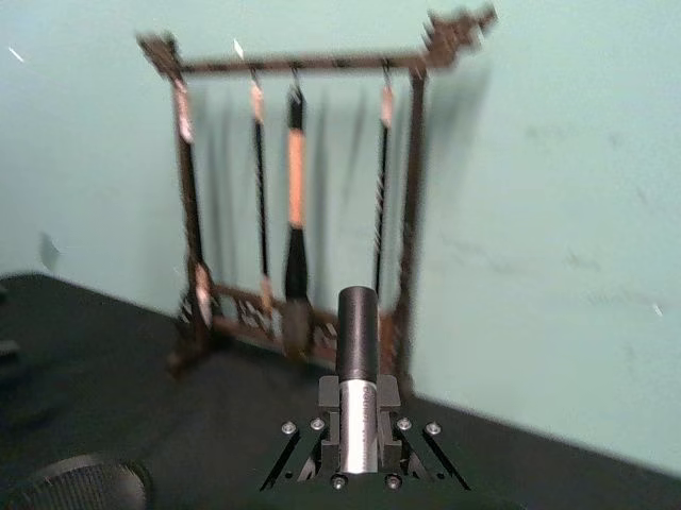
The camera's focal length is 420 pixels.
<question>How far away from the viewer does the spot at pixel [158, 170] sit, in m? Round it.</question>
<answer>0.56</answer>
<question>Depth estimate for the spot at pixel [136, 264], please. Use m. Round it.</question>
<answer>0.64</answer>
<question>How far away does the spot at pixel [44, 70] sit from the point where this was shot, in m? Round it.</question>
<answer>0.61</answer>
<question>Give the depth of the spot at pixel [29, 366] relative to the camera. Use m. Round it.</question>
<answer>0.51</answer>
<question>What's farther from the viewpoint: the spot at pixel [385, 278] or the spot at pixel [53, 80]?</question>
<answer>spot at pixel [53, 80]</answer>
